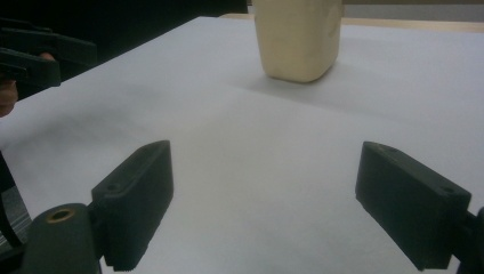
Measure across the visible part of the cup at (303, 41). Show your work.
Physical size ≈ 9.7 cm
Edge pixels: (258, 41), (338, 41)
Size in pixels = 338 - 258 = 80 px
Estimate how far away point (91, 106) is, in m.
0.373
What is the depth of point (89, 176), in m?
0.256
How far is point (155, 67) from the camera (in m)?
0.443
